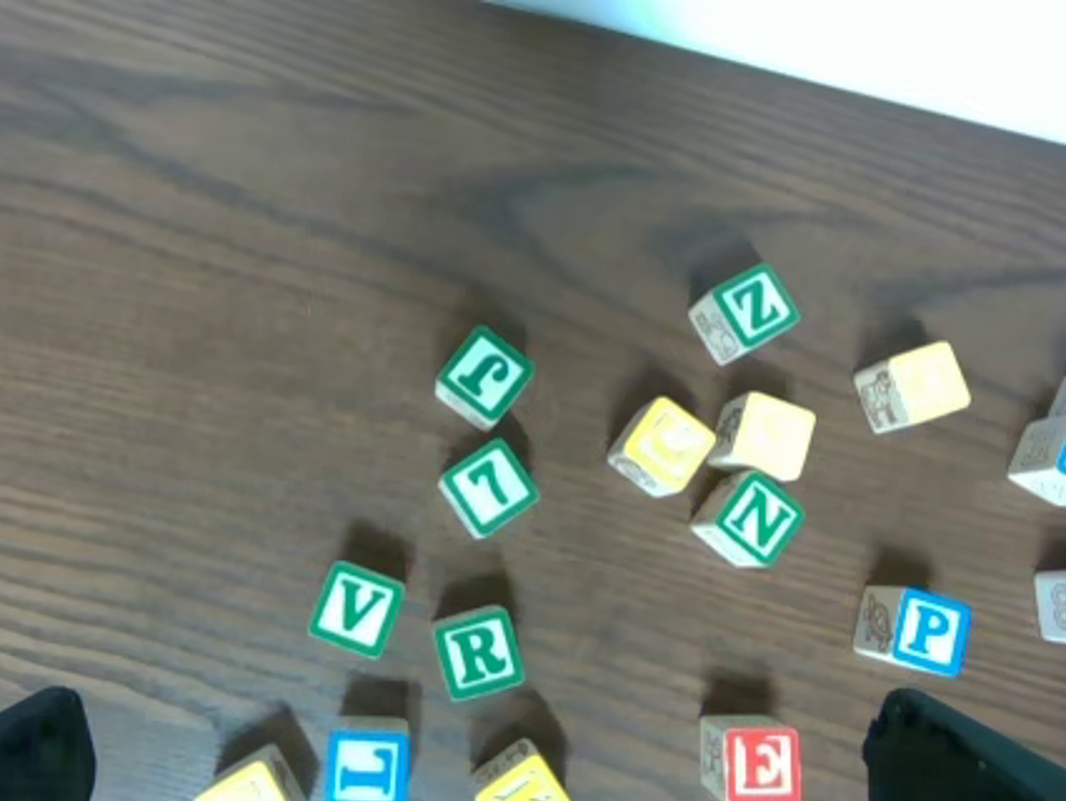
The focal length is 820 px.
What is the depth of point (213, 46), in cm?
37.9
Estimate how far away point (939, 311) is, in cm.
38.7
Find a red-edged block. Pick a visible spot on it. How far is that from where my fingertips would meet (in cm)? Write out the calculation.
Where the fingertips would meet: at (463, 738), depth ~ 9.5 cm
Red-edged block: at (751, 774), depth ~ 32.0 cm
Forward = object depth - fingertip depth = 32.0 - 9.5 = 22.5 cm
Right of the fingertips ~ 11.2 cm
Down from the fingertips ~ 9.4 cm
Straight-line distance = sqrt(forward**2 + right**2 + down**2) = sqrt(22.5**2 + 11.2**2 + 9.4**2) = 26.8 cm
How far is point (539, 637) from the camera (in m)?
0.351
